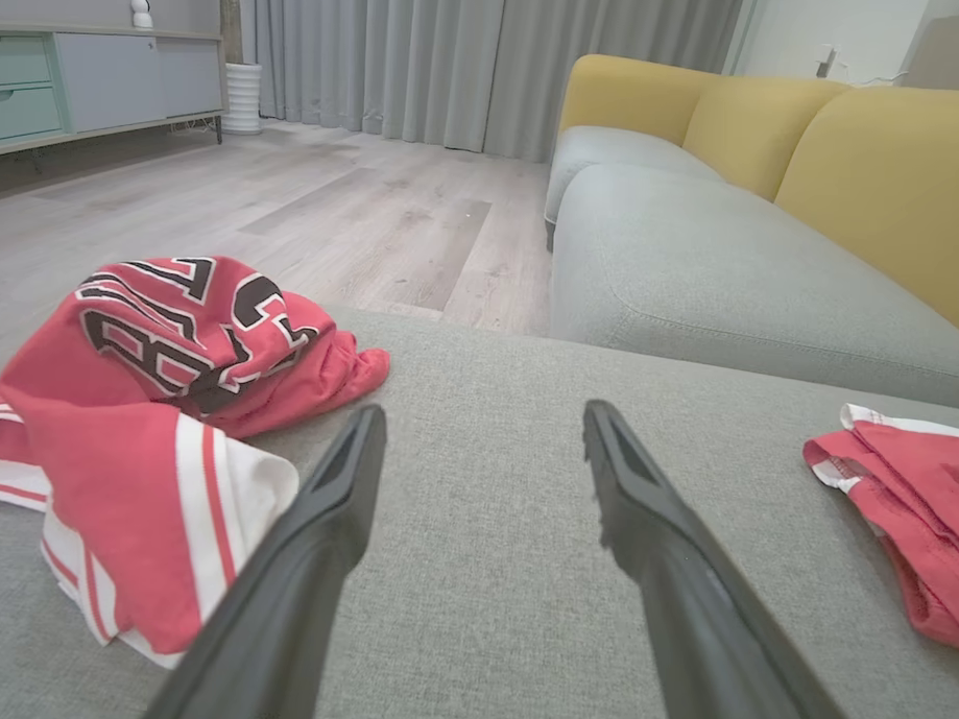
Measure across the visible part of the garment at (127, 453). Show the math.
Physical size: about 15.8 cm
Edges: (47, 562), (259, 274)
Size in the image = sqrt((259 - 47)^2 + (562 - 274)^2) = 358 px
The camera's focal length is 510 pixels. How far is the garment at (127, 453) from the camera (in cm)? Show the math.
Depth = focal length * physical size / size in the image = 510 * 15.8 / 358 = 22.5 cm
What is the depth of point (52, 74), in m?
1.63
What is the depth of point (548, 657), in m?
0.20
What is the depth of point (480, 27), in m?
3.19
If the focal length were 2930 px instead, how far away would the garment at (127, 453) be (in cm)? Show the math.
Depth = focal length * physical size / size in the image = 2930 * 15.8 / 358 = 129.3 cm
